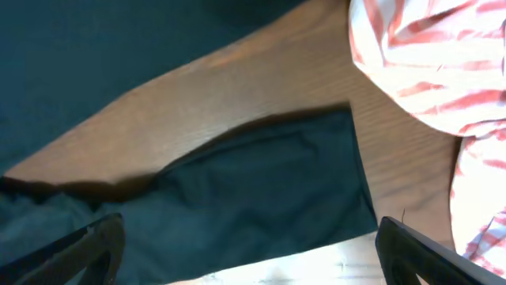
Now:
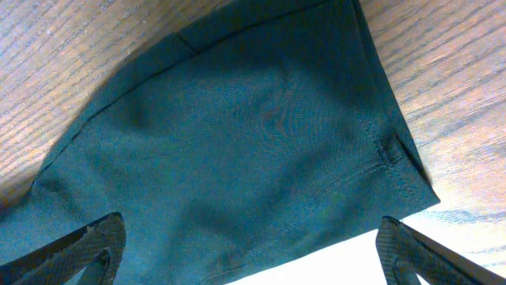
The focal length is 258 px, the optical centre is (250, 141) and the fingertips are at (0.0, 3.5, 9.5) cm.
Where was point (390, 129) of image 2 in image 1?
[361, 188]
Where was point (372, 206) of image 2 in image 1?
[347, 227]
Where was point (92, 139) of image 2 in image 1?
[213, 163]
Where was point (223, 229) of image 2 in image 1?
[262, 227]
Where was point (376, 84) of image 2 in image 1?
[356, 165]
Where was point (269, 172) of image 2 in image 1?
[298, 197]
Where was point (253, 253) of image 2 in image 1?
[276, 245]
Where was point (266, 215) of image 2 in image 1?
[288, 223]
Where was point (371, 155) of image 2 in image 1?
[350, 199]
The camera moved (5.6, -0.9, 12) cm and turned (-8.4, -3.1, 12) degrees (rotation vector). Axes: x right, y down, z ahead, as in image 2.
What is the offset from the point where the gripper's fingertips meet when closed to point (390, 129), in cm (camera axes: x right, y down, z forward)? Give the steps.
Same point in image 1: (361, 188)
Lens distortion: small
Without the rotation = (361, 188) rotated by (8.4, 3.1, -12) degrees = (380, 125)
Parallax in x = 380 - 390 = -10 px
Pixels from centre = 380 - 250 = 130 px
Depth = (focal length · move right - pixels from centre · move ahead) / parallax = (258 · 5.6 - 130 · 12) / (-10) = (1444.8 - 1560) / (-10) = -115.2 / (-10) = 11.5 cm
Right of the camera = (x - centre x) · depth / focal length = (390 - 250) · 11.5 / 258 = 6.2 cm
Down from the camera = (y - centre y) · depth / focal length = (129 - 141) · 11.5 / 258 = -0.5 cm
Offset = (right, down, depth) - fingertips = (6.2, -0.5, 11.5) - (0.0, 3.5, 9.5) = (6.2, -4.0, 2.0) cm
Between the fingers? no
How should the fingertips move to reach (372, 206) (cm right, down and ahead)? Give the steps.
Same point in image 1: (347, 227)
Lens distortion: small
Without the rotation = (347, 227) rotated by (8.4, 3.1, -12) degrees = (372, 165)
Parallax in y = 165 - 206 = -41 px
Pixels from centre = 165 - 141 = 24 px
Depth = (focal length · move down - pixels from centre · move ahead) / parallax = (258 · (-0.9) - 24 · 12) / (-41) = (-232.2 - 288) / (-41) = -520.2 / (-41) = 12.7 cm
Right of the camera = (x - centre x) · depth / focal length = (372 - 250) · 12.7 / 258 = 6.0 cm
Down from the camera = (y - centre y) · depth / focal length = (206 - 141) · 12.7 / 258 = 3.2 cm
Offset = (right, down, depth) - fingertips = (6.0, 3.2, 12.7) - (0.0, 3.5, 9.5) = (6.0, -0.3, 3.2) cm
Between the fingers? no
